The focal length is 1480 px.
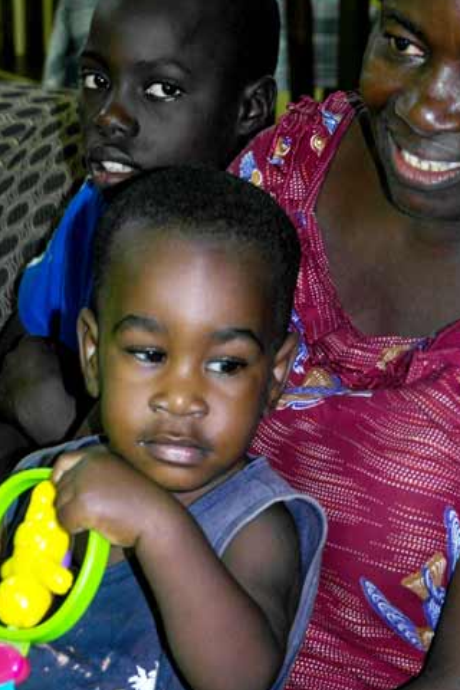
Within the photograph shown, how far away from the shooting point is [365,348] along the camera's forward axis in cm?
131

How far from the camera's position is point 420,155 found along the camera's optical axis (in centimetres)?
120

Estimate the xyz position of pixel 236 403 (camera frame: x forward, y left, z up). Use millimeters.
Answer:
(1203, -5, -47)

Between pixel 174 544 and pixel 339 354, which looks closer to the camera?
pixel 174 544

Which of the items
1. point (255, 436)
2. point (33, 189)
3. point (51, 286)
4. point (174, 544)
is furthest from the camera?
point (33, 189)

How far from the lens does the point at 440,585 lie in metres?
1.20

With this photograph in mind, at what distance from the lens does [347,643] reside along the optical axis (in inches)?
49.7

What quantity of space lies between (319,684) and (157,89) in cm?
78

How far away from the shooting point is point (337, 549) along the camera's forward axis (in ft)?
4.08

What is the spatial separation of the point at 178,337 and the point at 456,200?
257 millimetres

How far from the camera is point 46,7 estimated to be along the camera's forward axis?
449 centimetres

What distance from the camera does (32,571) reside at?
3.64 feet

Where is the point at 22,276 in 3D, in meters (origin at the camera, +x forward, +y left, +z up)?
(2.22, 0.31, 0.10)

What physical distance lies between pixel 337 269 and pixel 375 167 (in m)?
0.11

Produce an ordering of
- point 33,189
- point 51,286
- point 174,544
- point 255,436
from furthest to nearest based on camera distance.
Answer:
1. point 33,189
2. point 51,286
3. point 255,436
4. point 174,544

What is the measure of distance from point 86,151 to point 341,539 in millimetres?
699

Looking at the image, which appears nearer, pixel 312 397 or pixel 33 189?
pixel 312 397

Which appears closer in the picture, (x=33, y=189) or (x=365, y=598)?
(x=365, y=598)

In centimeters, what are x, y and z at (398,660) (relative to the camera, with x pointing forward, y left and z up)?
(123, -14, -26)

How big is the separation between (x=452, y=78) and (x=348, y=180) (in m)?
0.26

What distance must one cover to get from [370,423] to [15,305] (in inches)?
47.3

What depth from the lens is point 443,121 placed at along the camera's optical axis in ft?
3.87

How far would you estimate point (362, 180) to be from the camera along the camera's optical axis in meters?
1.41
